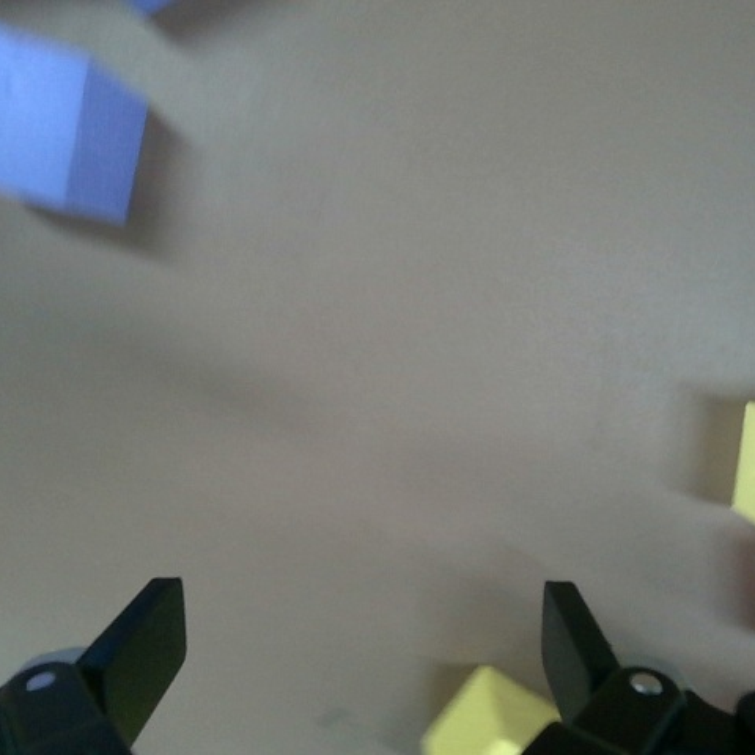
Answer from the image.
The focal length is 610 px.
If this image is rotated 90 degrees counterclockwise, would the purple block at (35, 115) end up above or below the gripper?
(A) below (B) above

A

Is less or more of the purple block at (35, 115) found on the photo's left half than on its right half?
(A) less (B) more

B

